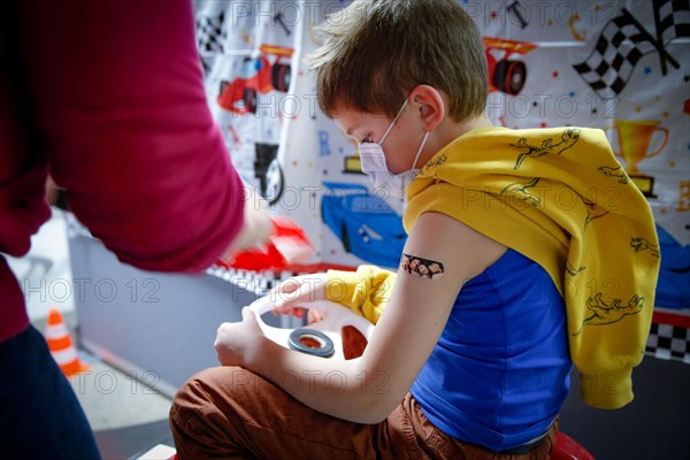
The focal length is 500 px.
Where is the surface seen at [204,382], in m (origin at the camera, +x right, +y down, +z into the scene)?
(-0.22, 0.24, 0.78)

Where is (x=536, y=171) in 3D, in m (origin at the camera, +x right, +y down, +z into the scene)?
(0.25, -0.07, 0.64)

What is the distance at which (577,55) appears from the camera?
3.32 feet

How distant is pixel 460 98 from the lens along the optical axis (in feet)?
2.41

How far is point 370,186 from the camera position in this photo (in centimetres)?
126

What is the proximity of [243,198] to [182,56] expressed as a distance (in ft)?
0.52

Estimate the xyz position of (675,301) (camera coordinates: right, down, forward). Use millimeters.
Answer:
(672, 146, 1011)

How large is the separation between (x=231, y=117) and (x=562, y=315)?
109 cm

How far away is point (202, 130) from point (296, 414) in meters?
0.45

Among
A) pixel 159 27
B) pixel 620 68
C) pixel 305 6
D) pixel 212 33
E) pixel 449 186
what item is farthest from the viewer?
pixel 212 33

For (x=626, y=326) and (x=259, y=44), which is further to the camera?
(x=259, y=44)

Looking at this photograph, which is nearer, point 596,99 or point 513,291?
point 513,291

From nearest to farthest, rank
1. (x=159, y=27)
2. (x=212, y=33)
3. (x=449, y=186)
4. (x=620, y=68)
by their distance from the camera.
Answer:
(x=159, y=27) → (x=449, y=186) → (x=620, y=68) → (x=212, y=33)

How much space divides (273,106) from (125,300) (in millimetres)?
991

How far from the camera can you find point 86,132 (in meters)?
0.42

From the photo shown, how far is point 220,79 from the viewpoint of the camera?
1.48m

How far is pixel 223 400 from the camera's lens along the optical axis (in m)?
0.75

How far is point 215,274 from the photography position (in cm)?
150

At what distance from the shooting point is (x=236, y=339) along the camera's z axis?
2.67 ft

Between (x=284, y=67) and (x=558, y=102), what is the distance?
2.24ft

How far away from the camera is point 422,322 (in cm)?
63

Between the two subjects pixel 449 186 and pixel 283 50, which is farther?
pixel 283 50

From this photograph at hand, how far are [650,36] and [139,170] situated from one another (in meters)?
0.96
